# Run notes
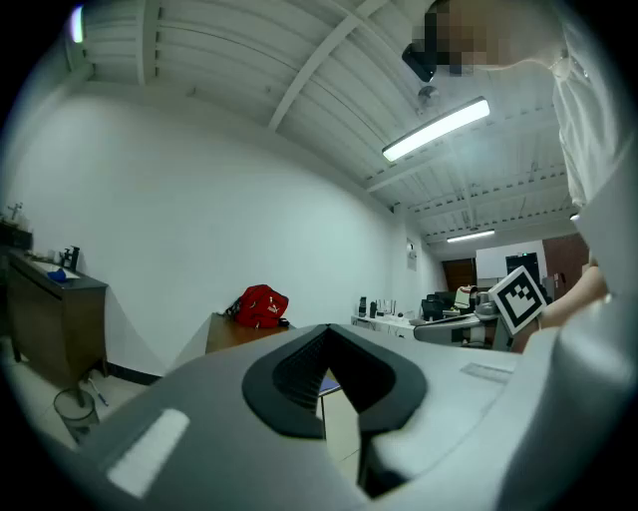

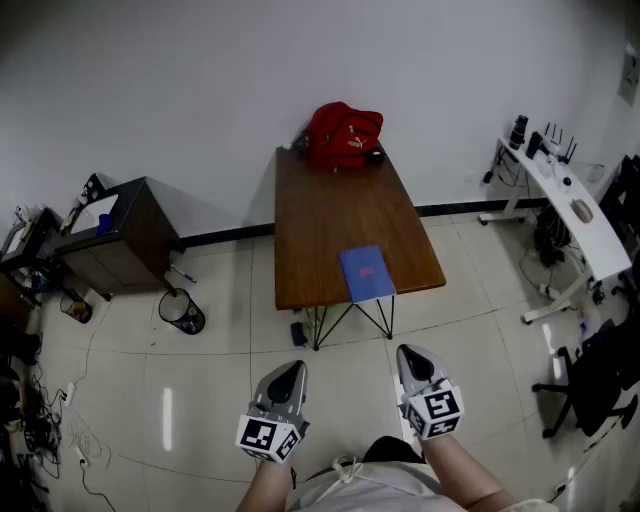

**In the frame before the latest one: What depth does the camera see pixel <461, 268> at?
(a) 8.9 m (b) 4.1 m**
b

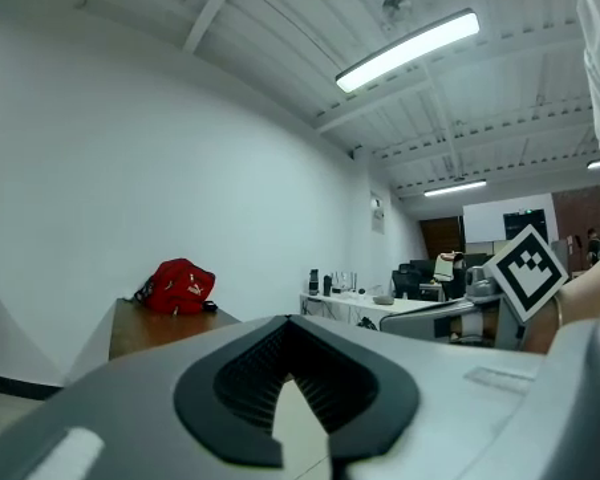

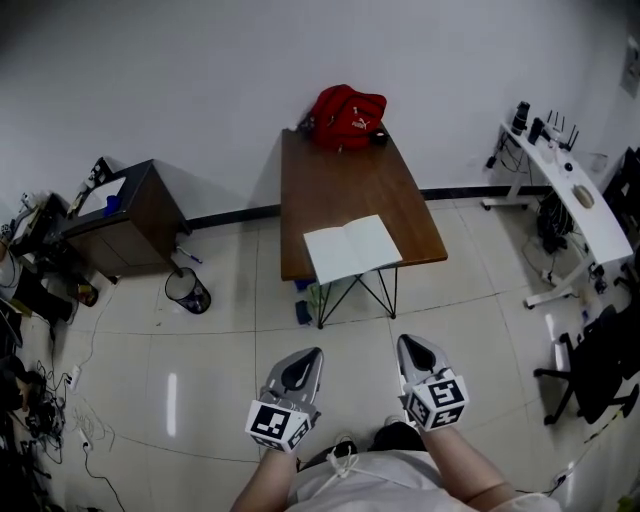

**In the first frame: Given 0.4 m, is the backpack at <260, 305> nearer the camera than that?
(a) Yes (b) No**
b

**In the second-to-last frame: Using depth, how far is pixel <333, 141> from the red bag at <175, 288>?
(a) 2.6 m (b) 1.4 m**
a

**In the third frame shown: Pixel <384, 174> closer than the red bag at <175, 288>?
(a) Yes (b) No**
b

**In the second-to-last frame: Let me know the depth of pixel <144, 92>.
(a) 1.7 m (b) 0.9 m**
b

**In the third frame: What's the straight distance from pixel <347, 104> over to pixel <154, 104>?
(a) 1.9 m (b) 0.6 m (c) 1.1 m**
a

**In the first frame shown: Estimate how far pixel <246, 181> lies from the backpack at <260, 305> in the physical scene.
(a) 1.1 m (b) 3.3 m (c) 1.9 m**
a

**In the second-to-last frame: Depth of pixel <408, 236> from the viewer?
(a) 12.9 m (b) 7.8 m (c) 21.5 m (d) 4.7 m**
d

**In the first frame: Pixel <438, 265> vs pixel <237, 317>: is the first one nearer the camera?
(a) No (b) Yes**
a

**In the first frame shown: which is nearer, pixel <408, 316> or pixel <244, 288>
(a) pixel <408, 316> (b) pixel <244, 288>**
b

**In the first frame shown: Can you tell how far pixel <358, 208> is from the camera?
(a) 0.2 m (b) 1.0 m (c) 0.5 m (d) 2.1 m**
d

